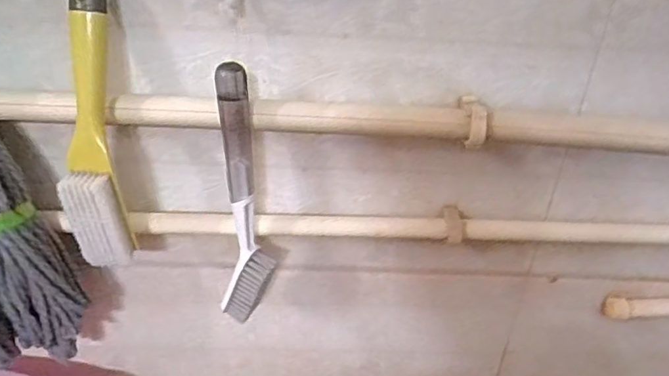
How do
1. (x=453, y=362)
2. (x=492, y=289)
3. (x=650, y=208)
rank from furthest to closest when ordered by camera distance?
1. (x=453, y=362)
2. (x=492, y=289)
3. (x=650, y=208)

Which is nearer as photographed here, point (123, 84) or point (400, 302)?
point (123, 84)

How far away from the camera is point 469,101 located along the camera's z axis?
0.434 m

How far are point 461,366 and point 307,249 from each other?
0.272m

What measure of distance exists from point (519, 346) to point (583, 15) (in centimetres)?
40.3

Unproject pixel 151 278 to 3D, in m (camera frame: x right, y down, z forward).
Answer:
(-0.196, 0.097, 0.568)

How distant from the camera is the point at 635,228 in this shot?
0.530 meters

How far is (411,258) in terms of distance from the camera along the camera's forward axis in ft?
1.821

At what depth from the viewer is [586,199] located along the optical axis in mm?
519

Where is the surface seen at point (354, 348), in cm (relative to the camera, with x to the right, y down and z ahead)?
(2.4, 19.4, 62.4)

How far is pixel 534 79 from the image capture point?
43.7 centimetres

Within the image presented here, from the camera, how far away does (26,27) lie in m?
0.425

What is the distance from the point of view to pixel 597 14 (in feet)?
1.335

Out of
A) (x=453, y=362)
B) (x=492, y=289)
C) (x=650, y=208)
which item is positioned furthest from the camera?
(x=453, y=362)

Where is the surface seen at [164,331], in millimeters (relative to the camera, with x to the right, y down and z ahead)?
(-198, 167, 616)

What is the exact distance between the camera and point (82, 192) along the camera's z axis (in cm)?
39.7

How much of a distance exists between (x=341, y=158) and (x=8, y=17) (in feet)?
0.948

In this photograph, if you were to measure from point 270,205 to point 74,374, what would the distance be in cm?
36.5

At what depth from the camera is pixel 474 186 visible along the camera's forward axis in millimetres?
508

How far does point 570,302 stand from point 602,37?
1.030 ft

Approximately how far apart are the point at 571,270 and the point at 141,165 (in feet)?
1.510

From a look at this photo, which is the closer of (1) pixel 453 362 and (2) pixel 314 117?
(2) pixel 314 117

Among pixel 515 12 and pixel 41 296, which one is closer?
pixel 515 12
